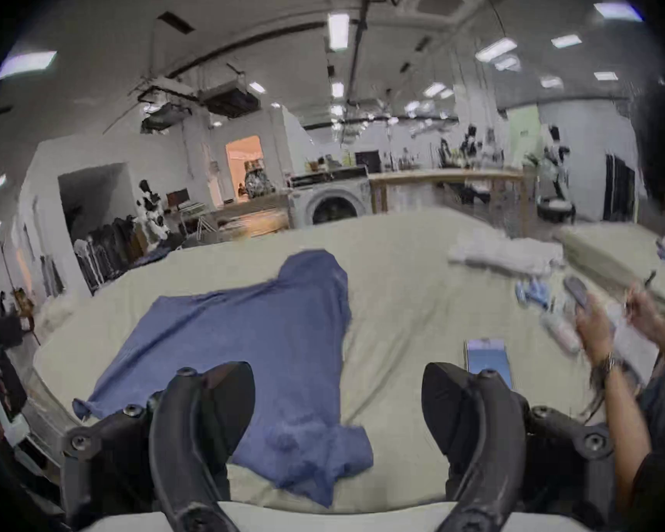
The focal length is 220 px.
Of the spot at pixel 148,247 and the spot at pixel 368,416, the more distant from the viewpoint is the spot at pixel 148,247.
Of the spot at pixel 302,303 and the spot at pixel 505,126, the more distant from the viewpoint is the spot at pixel 505,126.
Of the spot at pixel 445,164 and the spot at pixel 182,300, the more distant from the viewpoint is the spot at pixel 445,164.
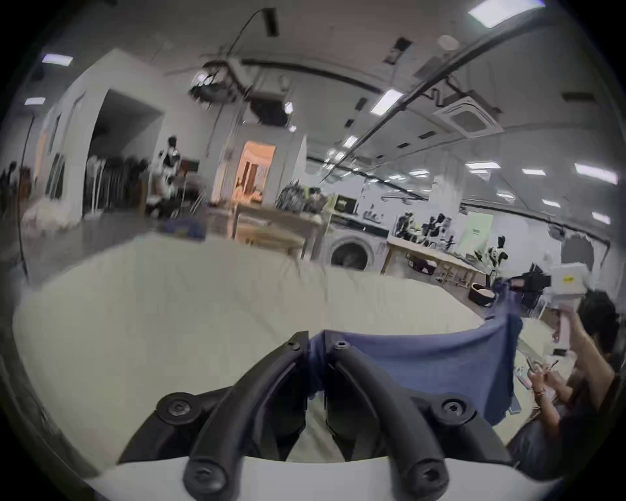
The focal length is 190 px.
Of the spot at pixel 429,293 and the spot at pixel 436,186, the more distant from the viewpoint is the spot at pixel 436,186.
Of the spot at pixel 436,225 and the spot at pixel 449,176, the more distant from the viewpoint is the spot at pixel 449,176.
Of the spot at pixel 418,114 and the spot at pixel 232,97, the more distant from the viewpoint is the spot at pixel 418,114.
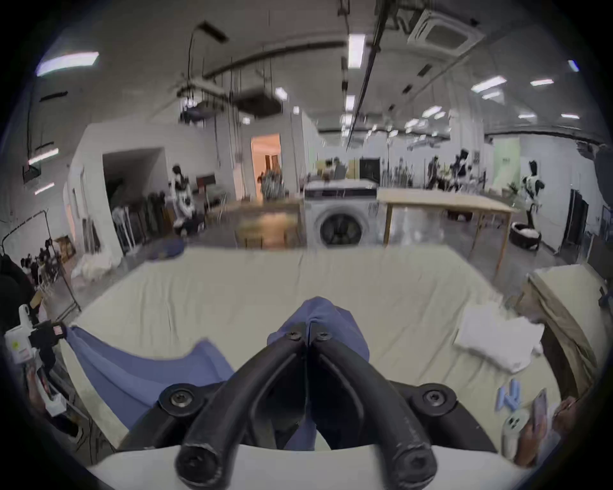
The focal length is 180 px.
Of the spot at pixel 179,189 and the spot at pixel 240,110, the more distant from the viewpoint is the spot at pixel 240,110.
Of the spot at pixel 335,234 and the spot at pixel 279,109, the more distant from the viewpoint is the spot at pixel 279,109.
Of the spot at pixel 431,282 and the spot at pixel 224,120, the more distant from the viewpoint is the spot at pixel 224,120.
